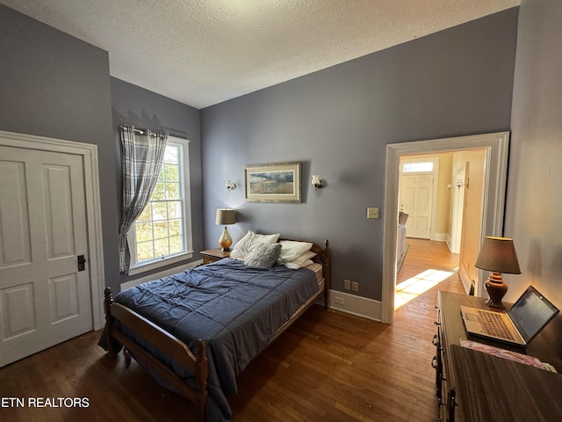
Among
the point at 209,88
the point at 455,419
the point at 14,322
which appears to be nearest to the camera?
the point at 455,419

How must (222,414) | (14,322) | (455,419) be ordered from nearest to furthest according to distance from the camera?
(455,419) → (222,414) → (14,322)

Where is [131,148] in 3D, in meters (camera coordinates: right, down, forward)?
(-2.06, -0.87, 3.25)

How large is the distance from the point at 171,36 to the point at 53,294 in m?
2.82

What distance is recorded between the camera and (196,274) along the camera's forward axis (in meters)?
2.65

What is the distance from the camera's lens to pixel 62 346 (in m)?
2.35

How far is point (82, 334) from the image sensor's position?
8.36 ft

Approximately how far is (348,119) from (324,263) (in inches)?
71.3

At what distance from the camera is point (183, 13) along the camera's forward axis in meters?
2.04

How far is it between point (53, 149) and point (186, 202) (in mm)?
1992

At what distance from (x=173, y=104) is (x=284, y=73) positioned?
6.37 feet

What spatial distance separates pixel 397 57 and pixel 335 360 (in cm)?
311

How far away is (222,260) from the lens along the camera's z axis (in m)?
3.15

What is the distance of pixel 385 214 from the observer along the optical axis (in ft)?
8.70

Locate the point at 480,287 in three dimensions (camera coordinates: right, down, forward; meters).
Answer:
(1.98, 0.75, 2.34)

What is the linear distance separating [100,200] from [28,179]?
0.59 meters

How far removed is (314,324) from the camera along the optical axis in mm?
2750

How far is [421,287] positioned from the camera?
3.75 m

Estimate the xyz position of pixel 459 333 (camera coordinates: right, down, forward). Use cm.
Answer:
(97, 66, 127)

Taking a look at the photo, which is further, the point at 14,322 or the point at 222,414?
the point at 14,322

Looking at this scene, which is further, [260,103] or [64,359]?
[260,103]

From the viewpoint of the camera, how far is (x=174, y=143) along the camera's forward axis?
3.90 metres

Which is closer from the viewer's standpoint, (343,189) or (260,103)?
(343,189)
